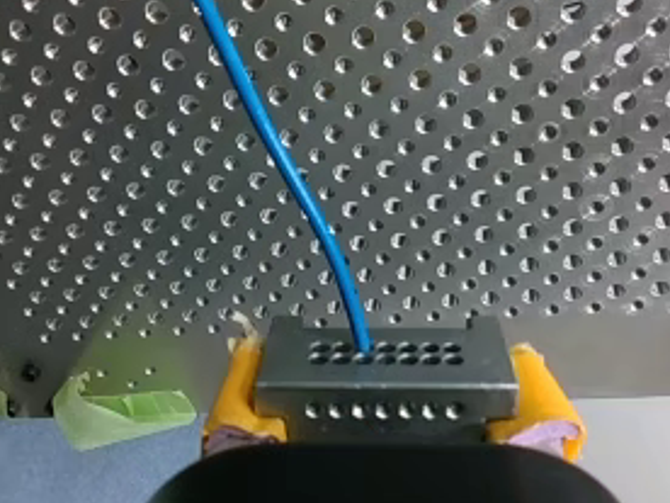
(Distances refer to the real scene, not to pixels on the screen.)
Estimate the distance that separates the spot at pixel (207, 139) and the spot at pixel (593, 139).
The distance separating the spot at pixel (207, 139) and the spot at pixel (593, 139) is roughly 16.7 cm.
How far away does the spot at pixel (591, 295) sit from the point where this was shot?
In camera coordinates, the spot at pixel (591, 295) has a depth of 35.2 cm.
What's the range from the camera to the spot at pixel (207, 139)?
The spot at pixel (207, 139) has a depth from the camera of 33.0 cm.
